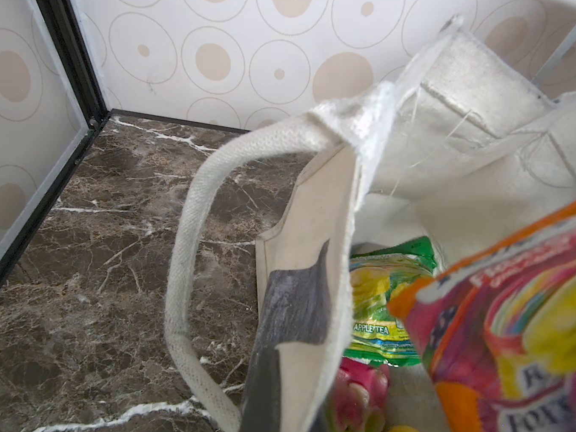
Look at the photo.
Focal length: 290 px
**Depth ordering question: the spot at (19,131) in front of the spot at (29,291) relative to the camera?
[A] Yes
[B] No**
B

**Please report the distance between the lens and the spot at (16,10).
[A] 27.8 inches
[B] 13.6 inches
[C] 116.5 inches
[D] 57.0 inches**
B

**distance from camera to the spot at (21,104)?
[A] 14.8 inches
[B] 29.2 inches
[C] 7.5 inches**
A

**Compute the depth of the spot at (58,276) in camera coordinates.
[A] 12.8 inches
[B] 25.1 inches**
A

